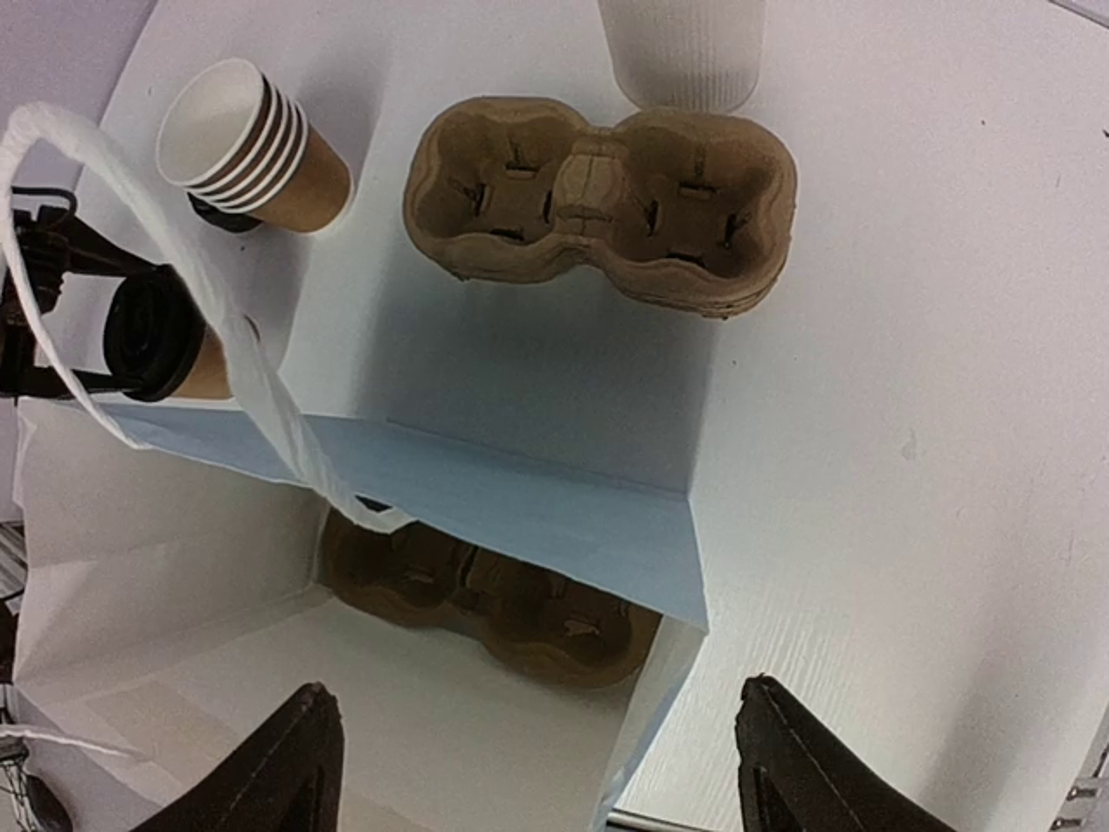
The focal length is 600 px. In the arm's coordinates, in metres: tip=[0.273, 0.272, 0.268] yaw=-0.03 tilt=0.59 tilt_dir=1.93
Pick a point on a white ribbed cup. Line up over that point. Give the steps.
White ribbed cup: pixel (683, 52)
Going straight down, the gripper lands at: (646, 534)
Error right in the picture ≈ 0.040 m
Error up in the picture ≈ 0.274 m
Picture right, in the arm's axes = (cos(yaw), sin(yaw)) = (cos(-0.03), sin(-0.03)) = (1.000, -0.030)
Picture up, in the arm's axes = (-sin(yaw), cos(yaw)) = (0.030, 1.000)
Move = error right × picture right + error up × picture up = 0.040 × (1.000, -0.030) + 0.274 × (0.030, 1.000) = (0.048, 0.273) m
New position = tip + move = (0.273, 0.272) + (0.048, 0.273) = (0.321, 0.545) m
Distance to move = √(0.048² + 0.273²) = 0.277 m
Lined up before moving (within 0.02 m)? 0.277 ≥ 0.02, so no
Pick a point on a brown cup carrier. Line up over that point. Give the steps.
Brown cup carrier: pixel (676, 200)
Going straight down, the gripper lands at: (646, 534)
Error right in the picture ≈ 0.027 m
Error up in the picture ≈ 0.194 m
Picture right, in the arm's axes = (cos(yaw), sin(yaw)) = (cos(-0.03), sin(-0.03)) = (1.000, -0.030)
Picture up, in the arm's axes = (-sin(yaw), cos(yaw)) = (0.030, 1.000)
Move = error right × picture right + error up × picture up = 0.027 × (1.000, -0.030) + 0.194 × (0.030, 1.000) = (0.033, 0.193) m
New position = tip + move = (0.273, 0.272) + (0.033, 0.193) = (0.306, 0.465) m
Distance to move = √(0.033² + 0.193²) = 0.196 m
Lined up before moving (within 0.02 m)? 0.196 ≥ 0.02, so no
